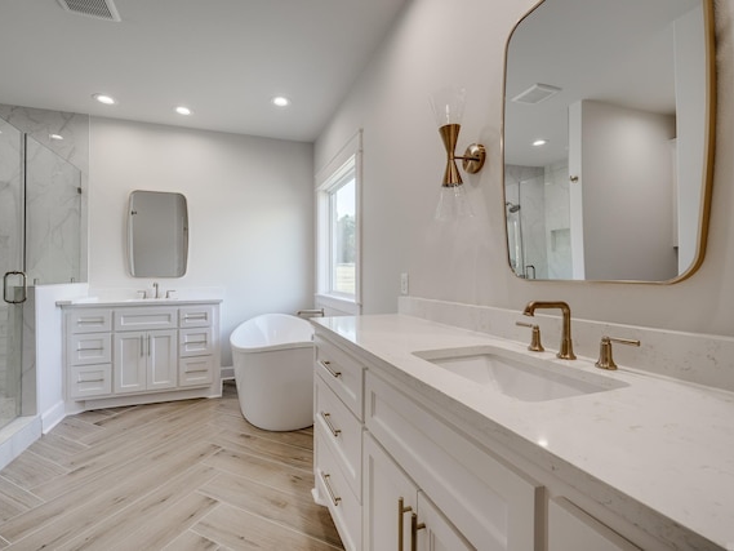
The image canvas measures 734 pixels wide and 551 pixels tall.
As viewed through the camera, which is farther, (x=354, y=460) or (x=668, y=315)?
(x=354, y=460)

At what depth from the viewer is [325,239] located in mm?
3837

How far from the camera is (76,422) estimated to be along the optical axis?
8.43 ft

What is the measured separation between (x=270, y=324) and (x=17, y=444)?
1975 millimetres

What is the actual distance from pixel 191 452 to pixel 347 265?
200cm

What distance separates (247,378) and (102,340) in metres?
1.36

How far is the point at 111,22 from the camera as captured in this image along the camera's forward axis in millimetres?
2016

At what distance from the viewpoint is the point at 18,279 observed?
2300mm

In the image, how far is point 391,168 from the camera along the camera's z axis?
2.10 metres

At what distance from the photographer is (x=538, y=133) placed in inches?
45.0

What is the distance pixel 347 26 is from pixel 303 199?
2.07 meters

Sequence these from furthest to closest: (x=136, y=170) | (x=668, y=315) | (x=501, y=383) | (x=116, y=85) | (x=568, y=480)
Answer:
(x=136, y=170)
(x=116, y=85)
(x=501, y=383)
(x=668, y=315)
(x=568, y=480)

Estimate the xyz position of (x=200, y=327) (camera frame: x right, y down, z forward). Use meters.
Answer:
(-1.52, 0.47, 3.11)

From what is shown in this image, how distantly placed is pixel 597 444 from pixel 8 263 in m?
3.25

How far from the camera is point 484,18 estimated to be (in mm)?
1354

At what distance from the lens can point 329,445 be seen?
1.43 meters

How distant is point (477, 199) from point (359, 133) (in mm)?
1461

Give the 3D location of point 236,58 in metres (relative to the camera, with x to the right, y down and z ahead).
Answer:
(-0.92, -1.52, 2.41)

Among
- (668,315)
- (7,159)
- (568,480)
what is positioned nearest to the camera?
(568,480)

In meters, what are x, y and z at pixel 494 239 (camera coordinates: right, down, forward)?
(0.47, -0.13, 1.32)

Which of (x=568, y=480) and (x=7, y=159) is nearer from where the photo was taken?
(x=568, y=480)

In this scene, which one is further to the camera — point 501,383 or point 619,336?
point 501,383

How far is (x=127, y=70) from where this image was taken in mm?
2502
